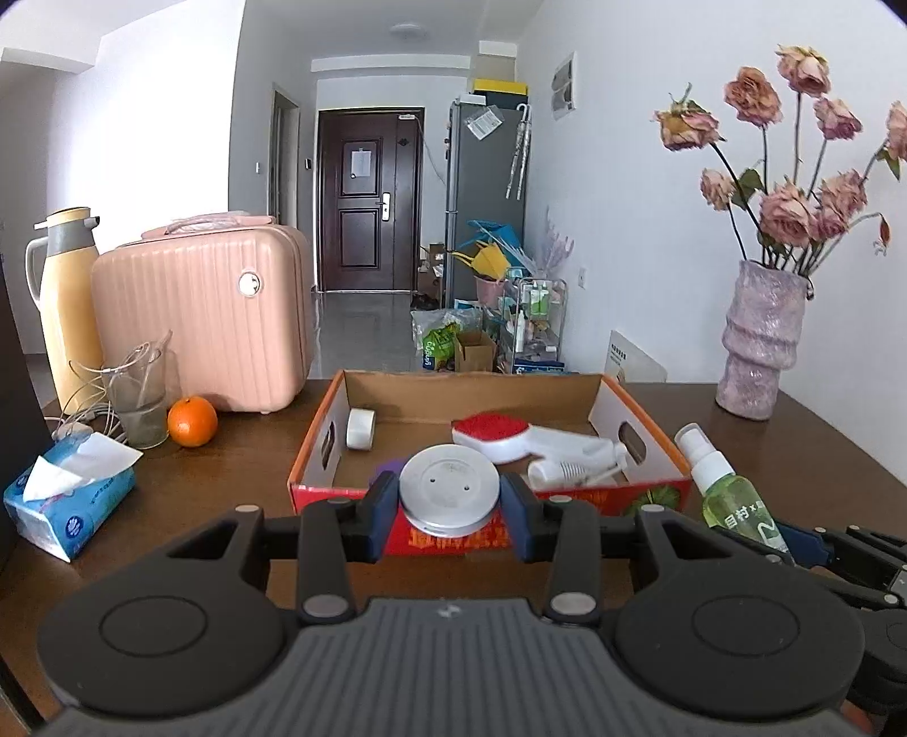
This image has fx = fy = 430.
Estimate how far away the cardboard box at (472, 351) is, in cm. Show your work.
Real size ≈ 23.1 cm
Endpoints: (454, 352), (496, 350)
Apparent size = √((496 - 454)² + (352 - 350)²) = 42 px
Depth = focal length · real size / apparent size = 430 · 23.1 / 42 = 236.5 cm
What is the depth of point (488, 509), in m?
0.14
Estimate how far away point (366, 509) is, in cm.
10.4
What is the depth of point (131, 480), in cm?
34.4
